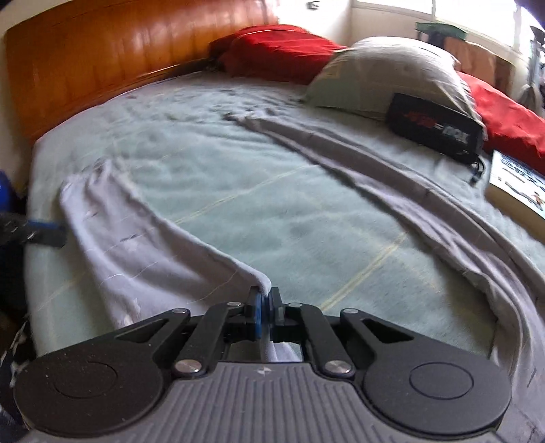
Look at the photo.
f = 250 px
Input: At what distance from the camera does pixel (211, 87) appear (centimeters)?
Output: 64.3
Input: Relative to the camera, is pixel (350, 91) nearer than pixel (124, 169)? Reply YES or NO.
Output: NO
Input: Work out how far pixel (369, 337) is from the camera's viewpoint. Give it in centimeters.
Output: 6.8
Input: Estimate depth: pixel (409, 297). Give it in centimeters.
Output: 18.0
Input: Depth estimate for pixel (188, 395), please. Give it in centimeters.
Output: 4.5
Input: Judging from the image, how far is pixel (369, 337) from pixel (101, 325) (centimeters)?
Output: 19.4
Input: Estimate how far from the lens pixel (101, 325) is. Give it in centimeters.
Output: 16.5
